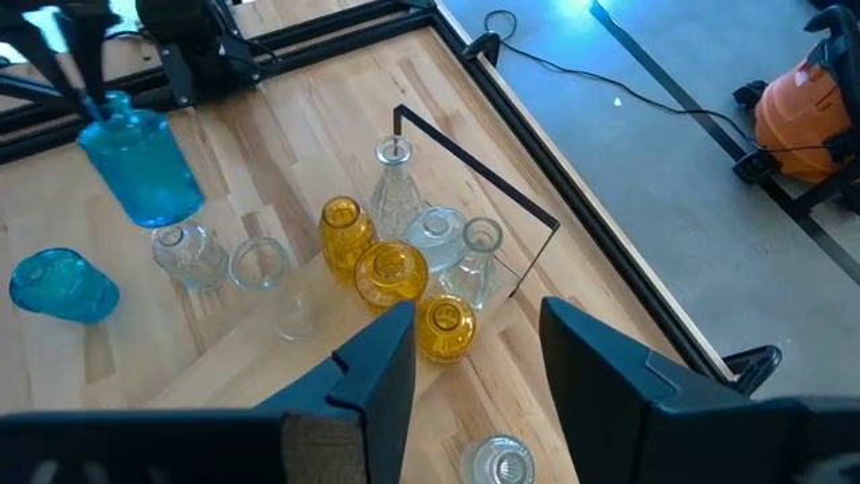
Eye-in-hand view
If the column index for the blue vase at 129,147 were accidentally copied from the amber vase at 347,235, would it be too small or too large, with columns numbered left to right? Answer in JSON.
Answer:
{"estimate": "too large"}
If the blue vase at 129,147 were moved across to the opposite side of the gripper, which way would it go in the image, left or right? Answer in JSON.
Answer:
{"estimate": "right"}
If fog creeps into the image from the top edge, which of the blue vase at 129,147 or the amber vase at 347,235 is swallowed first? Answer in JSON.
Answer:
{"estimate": "the blue vase"}
